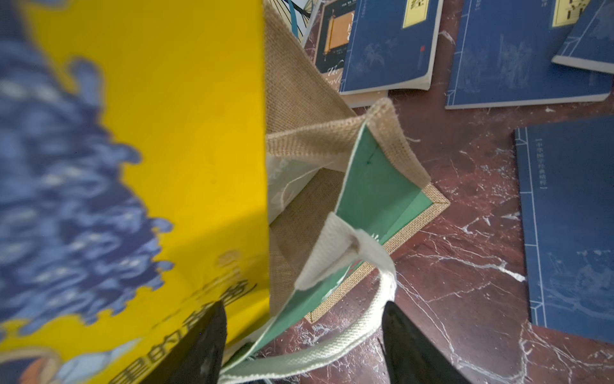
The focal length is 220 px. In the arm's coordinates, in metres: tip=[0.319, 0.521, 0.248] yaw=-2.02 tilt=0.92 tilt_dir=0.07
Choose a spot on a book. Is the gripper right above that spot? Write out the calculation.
Book: at (186, 116)
Going straight down, the gripper lands at: (400, 279)
Error right in the image ≈ 0.008 m, after correcting for the viewing angle (in raw pixels, the point is left of the landing spot)
Error up in the image ≈ 0.052 m
Image right, in the arm's axes = (cos(yaw), sin(yaw)) = (cos(-2.02), sin(-2.02)) = (-0.434, -0.901)
Image up, in the arm's axes = (-sin(yaw), cos(yaw)) = (0.901, -0.434)
Move = error right · image right + error up · image up = 0.008 · (-0.434, -0.901) + 0.052 · (0.901, -0.434) = (0.043, -0.030) m
Target = tip + move = (0.319, 0.521) + (0.043, -0.030) = (0.362, 0.491) m
Length of the move = √(0.043² + (-0.030)²) = 0.052 m
Lined up (within 0.02 m)? 0.052 ≥ 0.02, so no
